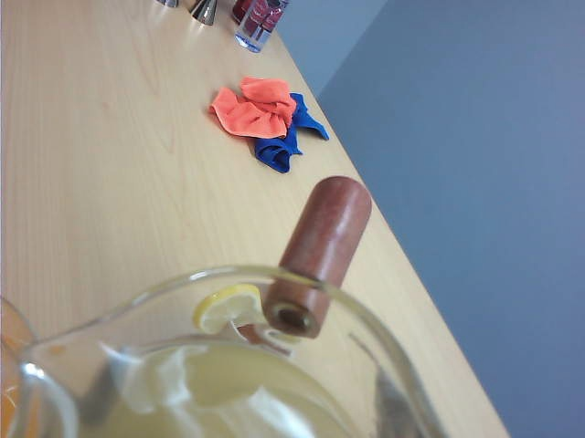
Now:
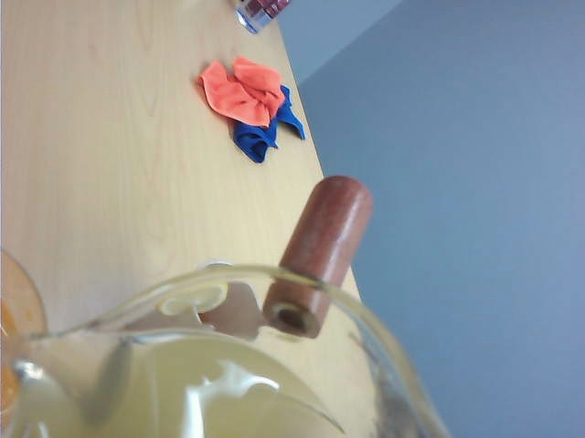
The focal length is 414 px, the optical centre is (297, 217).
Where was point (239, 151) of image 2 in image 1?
[264, 165]
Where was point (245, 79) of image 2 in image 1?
[254, 96]
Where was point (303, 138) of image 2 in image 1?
[326, 138]
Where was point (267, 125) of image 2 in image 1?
[285, 134]
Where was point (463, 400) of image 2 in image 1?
[570, 369]
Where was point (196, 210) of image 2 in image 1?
[230, 231]
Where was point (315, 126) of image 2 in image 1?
[346, 126]
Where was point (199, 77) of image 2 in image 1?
[210, 106]
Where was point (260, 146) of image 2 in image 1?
[282, 156]
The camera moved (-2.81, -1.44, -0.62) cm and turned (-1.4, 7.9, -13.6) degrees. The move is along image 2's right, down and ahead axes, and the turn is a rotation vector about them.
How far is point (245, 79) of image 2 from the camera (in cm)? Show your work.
In image 1: (254, 96)
Lens distortion: small
With the camera's turn undone = (254, 96) rotated by (1.4, -7.9, 13.6) degrees = (227, 69)
Parallax in x = 227 − 245 = -18 px
Pixels from centre = 227 − 297 = -70 px
Depth = (focal length × move right − pixels from centre × move ahead) / parallax = (414 × (-2.81) − (-70) × (-0.62)) / (-18) = (-1163.34 − 43.4) / (-18) = -1206.74 / (-18) = 67.0 cm
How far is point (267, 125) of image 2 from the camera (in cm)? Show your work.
In image 1: (285, 134)
Lens distortion: small
With the camera's turn undone = (285, 134) rotated by (1.4, -7.9, 13.6) degrees = (249, 115)
Parallax in x = 249 − 267 = -18 px
Pixels from centre = 249 − 297 = -48 px
Depth = (focal length × move right − pixels from centre × move ahead) / parallax = (414 × (-2.81) − (-48) × (-0.62)) / (-18) = (-1163.34 − 29.76) / (-18) = -1193.1 / (-18) = 66.3 cm
